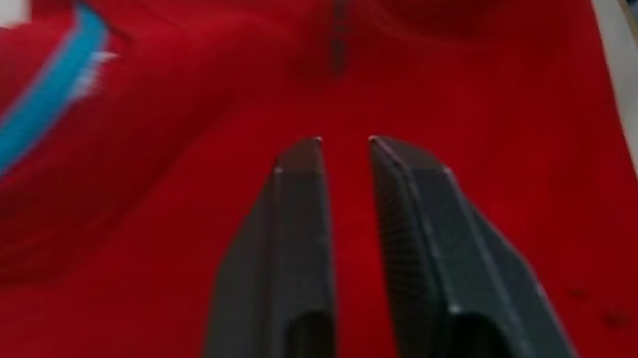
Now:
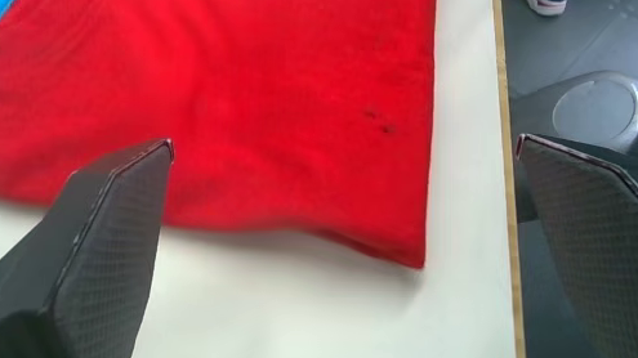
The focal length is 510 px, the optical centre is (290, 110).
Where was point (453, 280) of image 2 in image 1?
out of view
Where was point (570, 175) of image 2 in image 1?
on the gripper
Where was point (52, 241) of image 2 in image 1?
on the gripper
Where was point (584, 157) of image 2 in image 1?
on the gripper
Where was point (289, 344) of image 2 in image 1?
out of view
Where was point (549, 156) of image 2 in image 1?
on the gripper
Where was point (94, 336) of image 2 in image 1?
on the gripper
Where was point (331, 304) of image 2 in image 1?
out of view
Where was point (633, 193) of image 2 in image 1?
on the gripper
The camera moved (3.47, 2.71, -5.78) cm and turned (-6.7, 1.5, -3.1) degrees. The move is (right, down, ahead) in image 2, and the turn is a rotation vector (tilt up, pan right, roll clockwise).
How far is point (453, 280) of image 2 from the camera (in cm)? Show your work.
Same point in image 1: out of view, so can't triangulate
Depth by eye: about 18.0 cm
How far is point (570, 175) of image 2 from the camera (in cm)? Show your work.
Same point in image 1: it moves with the camera, so can't triangulate
Depth by eye: about 8.4 cm
